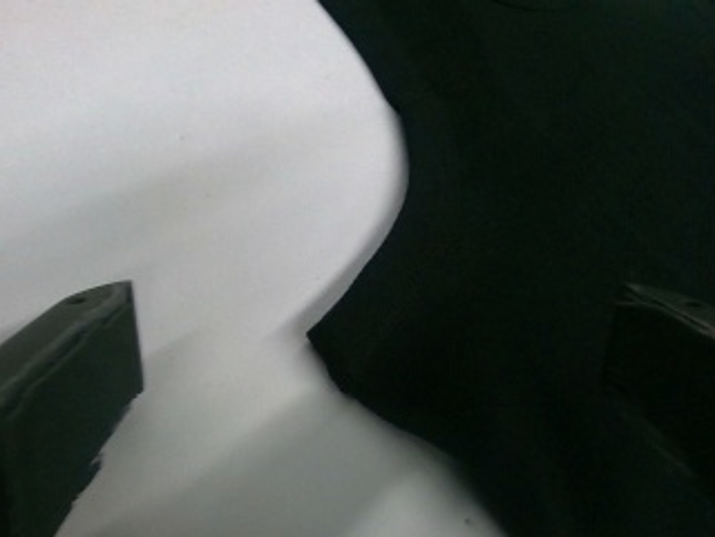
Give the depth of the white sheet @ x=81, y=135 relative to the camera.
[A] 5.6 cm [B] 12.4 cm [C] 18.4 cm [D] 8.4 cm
B

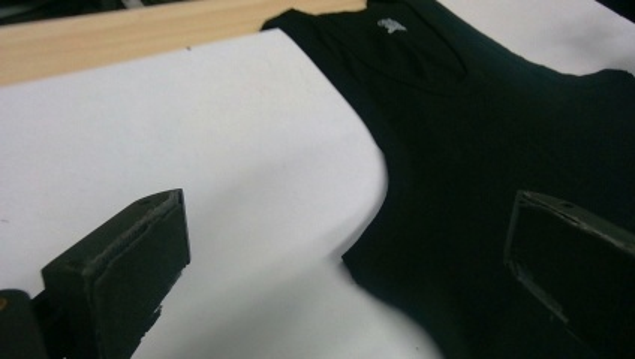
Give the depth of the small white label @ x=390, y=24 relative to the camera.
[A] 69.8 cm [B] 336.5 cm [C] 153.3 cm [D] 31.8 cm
D

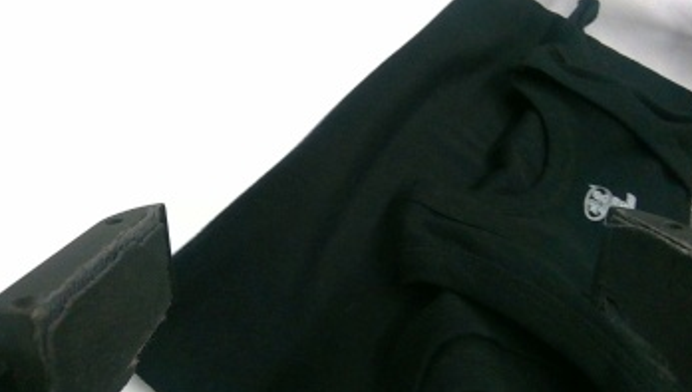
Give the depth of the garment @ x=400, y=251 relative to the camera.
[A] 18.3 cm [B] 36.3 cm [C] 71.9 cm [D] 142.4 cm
A

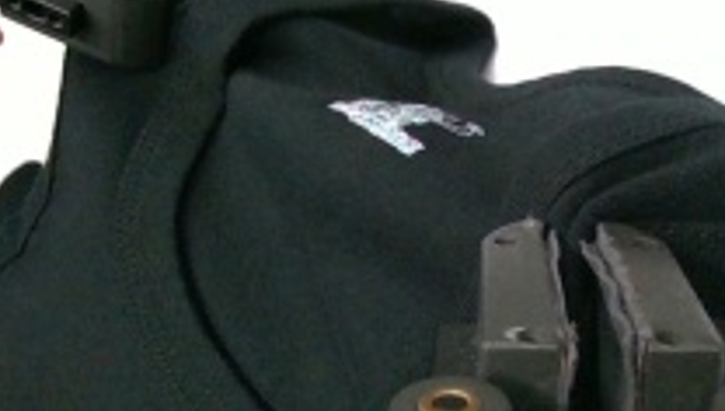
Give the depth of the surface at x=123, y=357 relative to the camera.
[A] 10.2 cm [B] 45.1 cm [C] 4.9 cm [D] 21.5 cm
D

